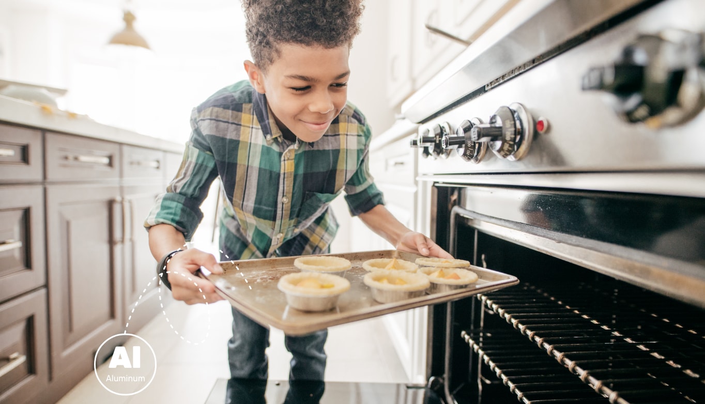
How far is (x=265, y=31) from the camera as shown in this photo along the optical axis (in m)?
0.71

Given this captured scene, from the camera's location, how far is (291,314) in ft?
1.68

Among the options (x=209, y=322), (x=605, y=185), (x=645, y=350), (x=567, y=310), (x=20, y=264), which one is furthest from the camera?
(x=209, y=322)

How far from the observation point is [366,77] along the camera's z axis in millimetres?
2883

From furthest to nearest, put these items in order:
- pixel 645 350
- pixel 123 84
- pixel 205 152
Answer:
1. pixel 123 84
2. pixel 205 152
3. pixel 645 350

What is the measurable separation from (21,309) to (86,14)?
15.1ft

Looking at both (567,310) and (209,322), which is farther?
(209,322)

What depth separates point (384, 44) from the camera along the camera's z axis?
2852 mm

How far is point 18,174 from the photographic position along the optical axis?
1.04m

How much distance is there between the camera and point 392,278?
2.06 ft

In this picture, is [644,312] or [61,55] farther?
[61,55]

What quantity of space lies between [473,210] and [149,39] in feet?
14.8

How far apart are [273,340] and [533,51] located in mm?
1645

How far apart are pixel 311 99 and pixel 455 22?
1056 millimetres

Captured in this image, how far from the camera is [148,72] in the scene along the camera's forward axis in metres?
4.00

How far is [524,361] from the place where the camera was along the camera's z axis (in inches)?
27.3

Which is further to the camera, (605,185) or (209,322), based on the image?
(209,322)

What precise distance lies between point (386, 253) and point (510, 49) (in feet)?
1.65

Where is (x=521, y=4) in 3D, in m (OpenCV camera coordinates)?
(0.21, -0.24, 0.46)

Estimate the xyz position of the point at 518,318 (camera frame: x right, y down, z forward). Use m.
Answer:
(0.28, 0.20, 0.64)

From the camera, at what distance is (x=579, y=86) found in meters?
0.39

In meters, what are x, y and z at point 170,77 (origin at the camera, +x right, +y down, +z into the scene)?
(-1.90, -1.30, 3.94)

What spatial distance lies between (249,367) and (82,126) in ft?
3.21
